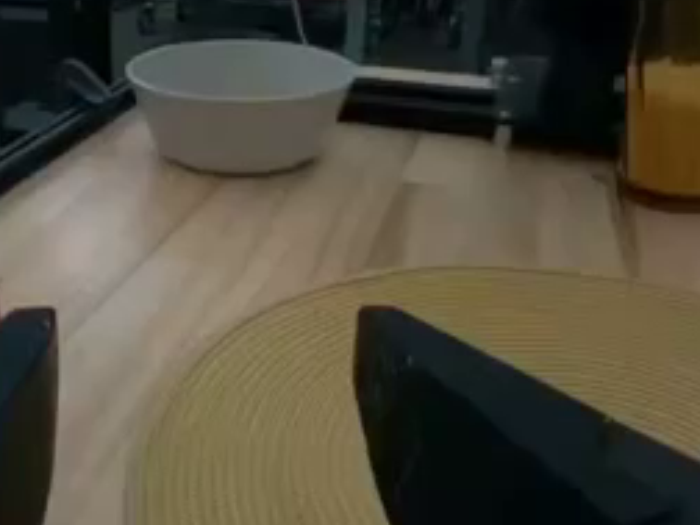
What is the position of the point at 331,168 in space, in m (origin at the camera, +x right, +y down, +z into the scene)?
(-0.016, -0.069, 0.667)

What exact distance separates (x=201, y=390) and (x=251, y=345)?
1.69 inches

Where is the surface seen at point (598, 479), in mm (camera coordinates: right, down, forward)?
(17, 15, 72)

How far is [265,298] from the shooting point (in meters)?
0.487

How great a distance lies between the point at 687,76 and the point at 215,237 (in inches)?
12.19

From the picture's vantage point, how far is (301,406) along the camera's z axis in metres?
0.402

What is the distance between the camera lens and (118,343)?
43.3 cm

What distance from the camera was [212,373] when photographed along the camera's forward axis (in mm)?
418

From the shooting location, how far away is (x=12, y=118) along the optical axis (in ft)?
9.911

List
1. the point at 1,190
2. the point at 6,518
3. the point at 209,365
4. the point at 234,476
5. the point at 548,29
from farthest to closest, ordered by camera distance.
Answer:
1. the point at 548,29
2. the point at 1,190
3. the point at 209,365
4. the point at 234,476
5. the point at 6,518

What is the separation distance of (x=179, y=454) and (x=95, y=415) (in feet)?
0.146

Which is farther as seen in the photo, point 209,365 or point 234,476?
point 209,365

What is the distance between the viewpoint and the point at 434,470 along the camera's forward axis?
92 millimetres

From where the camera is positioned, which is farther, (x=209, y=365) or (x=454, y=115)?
(x=454, y=115)

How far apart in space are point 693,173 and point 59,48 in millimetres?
2647

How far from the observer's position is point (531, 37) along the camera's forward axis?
2.348 ft

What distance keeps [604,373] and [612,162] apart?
11.80 inches

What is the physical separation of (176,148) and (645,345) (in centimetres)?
32.9

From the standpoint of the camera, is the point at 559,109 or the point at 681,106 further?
the point at 559,109

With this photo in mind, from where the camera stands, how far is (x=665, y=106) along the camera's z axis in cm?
61.3

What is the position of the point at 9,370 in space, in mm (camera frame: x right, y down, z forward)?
(-32, 10, 81)

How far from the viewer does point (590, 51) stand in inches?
27.72

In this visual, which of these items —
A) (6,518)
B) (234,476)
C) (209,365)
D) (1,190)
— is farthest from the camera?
(1,190)
